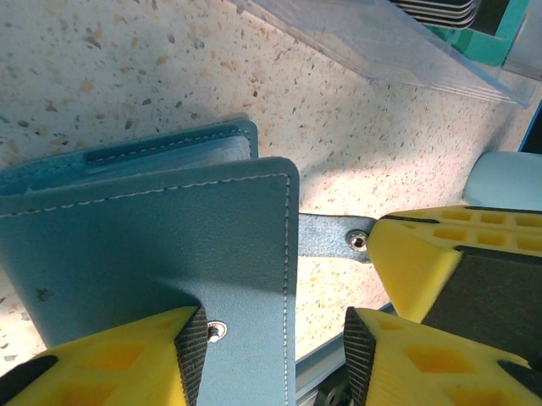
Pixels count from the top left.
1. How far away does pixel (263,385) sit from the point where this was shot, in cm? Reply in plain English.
The photo places pixel (263,385) at a depth of 11.3 centimetres.
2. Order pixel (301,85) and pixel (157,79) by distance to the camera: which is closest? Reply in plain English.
Of pixel (301,85) and pixel (157,79), the one in front from the camera's view is pixel (157,79).
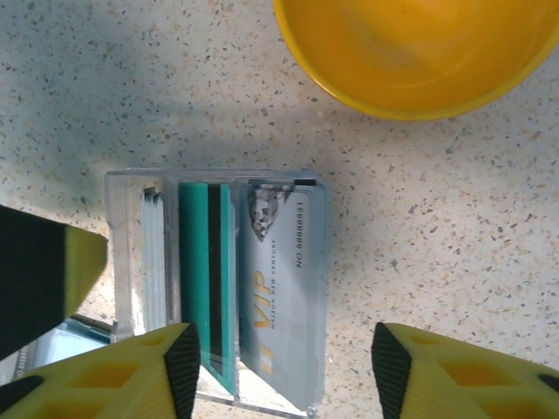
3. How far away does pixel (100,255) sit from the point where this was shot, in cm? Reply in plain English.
The photo places pixel (100,255) at a depth of 15.2 centimetres.
